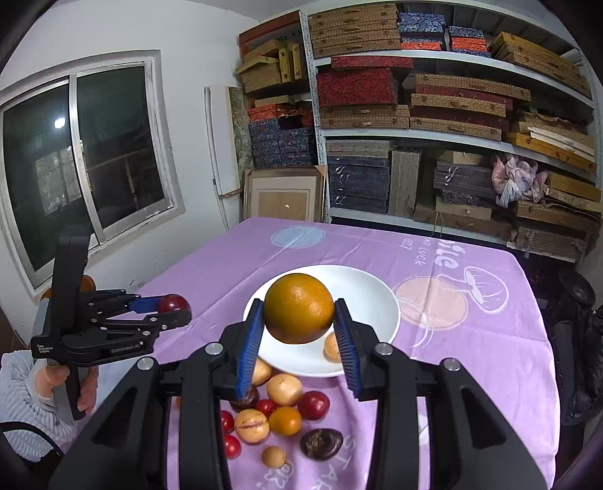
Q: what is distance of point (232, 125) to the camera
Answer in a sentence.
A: From the lens, point (232, 125) is about 150.9 cm away.
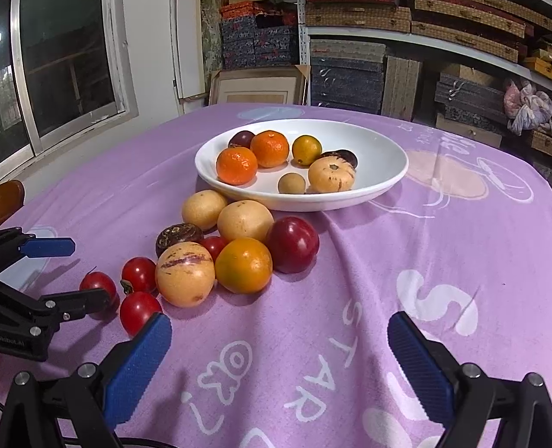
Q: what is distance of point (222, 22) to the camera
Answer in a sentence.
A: From the lens, point (222, 22) is about 137.5 cm away.
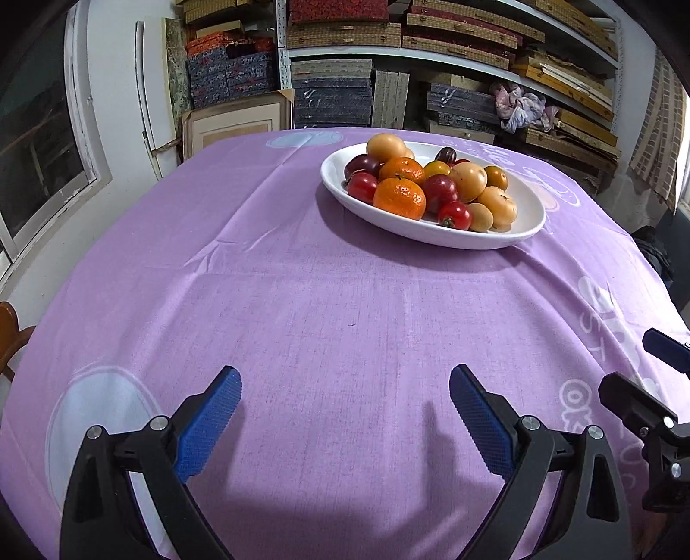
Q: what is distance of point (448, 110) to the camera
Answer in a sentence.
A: From the lens, point (448, 110) is about 99.6 cm away.
